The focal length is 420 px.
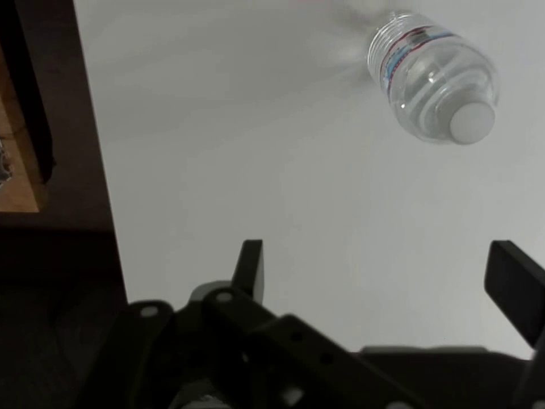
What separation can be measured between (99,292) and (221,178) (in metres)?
0.852

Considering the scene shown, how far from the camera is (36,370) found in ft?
3.883

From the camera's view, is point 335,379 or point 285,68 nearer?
point 335,379

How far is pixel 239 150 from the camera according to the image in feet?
1.461

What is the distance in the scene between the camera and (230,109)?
1.386 ft

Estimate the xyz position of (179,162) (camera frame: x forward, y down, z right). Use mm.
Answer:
(456, -45, -100)

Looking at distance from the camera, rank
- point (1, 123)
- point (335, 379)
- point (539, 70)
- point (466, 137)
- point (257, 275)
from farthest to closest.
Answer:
point (1, 123) > point (539, 70) > point (466, 137) > point (257, 275) > point (335, 379)

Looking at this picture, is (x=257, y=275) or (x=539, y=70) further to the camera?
(x=539, y=70)

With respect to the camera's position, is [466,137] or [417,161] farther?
[417,161]

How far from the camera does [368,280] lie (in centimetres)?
53.1

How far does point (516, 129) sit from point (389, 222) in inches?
6.59

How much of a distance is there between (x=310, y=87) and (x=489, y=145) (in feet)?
0.663

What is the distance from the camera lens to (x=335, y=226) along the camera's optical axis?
49.1cm

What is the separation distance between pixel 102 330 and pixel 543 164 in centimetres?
106.6

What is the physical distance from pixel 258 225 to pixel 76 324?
83.9 centimetres

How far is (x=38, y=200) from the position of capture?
555mm

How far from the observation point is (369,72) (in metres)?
0.398

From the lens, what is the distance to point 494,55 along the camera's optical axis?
38.5 cm

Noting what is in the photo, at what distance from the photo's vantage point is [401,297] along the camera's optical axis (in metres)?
0.541

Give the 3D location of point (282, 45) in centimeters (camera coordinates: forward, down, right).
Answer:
(38.7, -14.7, 0.9)

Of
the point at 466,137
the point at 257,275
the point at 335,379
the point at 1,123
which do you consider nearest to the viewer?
the point at 335,379

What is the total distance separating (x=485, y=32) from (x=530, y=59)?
5.5 cm

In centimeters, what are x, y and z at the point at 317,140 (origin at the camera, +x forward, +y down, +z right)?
(43.6, -6.7, 4.7)
